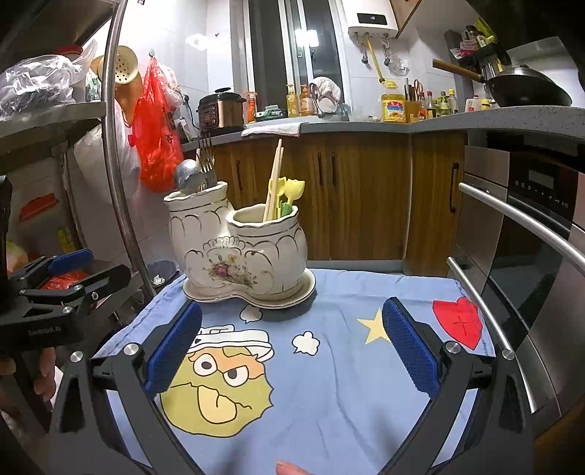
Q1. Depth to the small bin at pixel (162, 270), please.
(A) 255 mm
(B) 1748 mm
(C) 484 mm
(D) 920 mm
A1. D

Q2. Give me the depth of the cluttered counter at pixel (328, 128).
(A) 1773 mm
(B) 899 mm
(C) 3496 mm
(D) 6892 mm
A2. B

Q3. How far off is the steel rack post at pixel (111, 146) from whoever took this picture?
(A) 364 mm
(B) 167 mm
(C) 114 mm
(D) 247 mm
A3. A

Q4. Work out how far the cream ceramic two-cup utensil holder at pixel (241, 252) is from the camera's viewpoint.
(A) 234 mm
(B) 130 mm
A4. A

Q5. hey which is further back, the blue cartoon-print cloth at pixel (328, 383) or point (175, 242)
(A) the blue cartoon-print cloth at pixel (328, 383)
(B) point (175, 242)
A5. B

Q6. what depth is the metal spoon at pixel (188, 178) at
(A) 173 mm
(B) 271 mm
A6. B

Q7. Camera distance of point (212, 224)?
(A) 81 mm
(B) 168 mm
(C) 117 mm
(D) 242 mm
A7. D

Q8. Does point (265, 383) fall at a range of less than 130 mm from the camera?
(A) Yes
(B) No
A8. B

